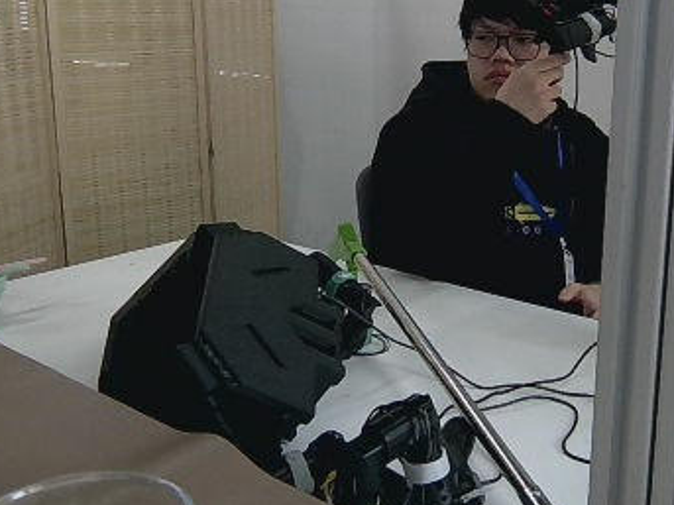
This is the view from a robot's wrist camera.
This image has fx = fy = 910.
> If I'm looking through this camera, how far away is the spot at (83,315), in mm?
1276
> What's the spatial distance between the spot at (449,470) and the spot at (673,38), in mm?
442
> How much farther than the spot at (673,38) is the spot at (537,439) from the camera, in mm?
545
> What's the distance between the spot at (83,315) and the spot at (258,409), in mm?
548
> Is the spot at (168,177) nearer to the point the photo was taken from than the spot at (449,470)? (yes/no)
No
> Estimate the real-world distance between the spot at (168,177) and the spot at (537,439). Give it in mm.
1575
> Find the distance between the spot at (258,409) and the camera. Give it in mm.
805
